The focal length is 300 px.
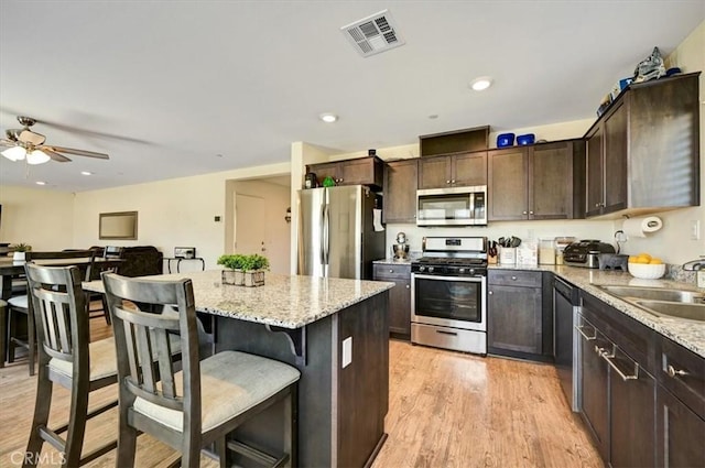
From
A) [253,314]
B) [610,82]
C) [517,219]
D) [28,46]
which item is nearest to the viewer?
[253,314]

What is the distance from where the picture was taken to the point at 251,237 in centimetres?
622

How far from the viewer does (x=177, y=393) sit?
3.56 feet

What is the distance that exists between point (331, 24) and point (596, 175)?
8.08ft

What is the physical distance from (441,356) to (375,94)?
2.64 meters

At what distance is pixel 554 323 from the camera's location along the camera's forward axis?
8.50 feet

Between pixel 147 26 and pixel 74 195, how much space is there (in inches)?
348

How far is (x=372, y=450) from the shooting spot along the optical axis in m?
1.64

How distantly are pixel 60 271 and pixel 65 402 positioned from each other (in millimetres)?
1656

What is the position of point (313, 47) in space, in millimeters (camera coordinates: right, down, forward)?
(-262, -1245, 2006)

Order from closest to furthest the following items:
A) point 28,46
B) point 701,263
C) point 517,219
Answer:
point 701,263, point 28,46, point 517,219

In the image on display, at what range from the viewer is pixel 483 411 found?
210cm

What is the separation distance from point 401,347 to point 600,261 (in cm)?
205

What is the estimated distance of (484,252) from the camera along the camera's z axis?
348cm

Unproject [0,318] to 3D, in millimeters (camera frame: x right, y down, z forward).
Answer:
(-3115, 751, 2654)

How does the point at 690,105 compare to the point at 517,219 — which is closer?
the point at 690,105

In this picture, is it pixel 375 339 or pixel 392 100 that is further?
pixel 392 100

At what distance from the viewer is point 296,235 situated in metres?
3.91

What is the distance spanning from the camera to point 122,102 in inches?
111

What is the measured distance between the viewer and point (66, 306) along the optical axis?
128 centimetres

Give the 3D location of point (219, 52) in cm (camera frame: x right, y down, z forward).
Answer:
(-91, -125, 205)

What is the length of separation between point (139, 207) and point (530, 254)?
7761 mm

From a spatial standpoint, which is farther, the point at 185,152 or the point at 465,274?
the point at 185,152
